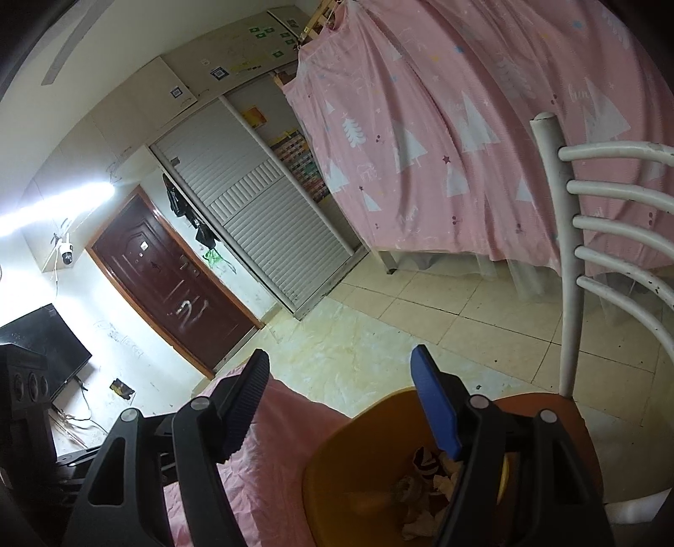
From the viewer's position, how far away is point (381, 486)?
0.326 m

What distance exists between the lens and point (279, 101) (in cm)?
186.8

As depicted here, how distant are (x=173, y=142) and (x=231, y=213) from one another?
826 mm

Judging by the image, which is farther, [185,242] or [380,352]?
[185,242]

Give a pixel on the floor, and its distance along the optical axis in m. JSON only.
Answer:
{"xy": [421, 320], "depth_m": 1.314}

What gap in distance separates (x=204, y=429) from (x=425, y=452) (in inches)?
15.79

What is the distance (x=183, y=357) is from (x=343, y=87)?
8.989ft

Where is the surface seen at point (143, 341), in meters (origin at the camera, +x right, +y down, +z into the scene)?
(-2.039, 0.557, 2.106)

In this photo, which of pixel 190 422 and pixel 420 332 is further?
pixel 420 332

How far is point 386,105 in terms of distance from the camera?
896mm

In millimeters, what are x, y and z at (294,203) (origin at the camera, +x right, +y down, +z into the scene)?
(-365, -705, 2057)

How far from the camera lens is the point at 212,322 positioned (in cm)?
247.7

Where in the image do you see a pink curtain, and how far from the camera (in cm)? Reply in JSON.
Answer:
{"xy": [464, 126], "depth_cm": 73.2}

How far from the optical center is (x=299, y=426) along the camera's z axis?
0.297 metres

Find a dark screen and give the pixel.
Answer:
(46, 349)

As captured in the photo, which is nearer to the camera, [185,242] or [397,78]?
[397,78]

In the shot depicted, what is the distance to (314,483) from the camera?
23.9cm

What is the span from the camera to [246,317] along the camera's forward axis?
2632mm

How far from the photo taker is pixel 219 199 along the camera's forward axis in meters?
1.780

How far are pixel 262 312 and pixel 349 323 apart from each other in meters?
1.330
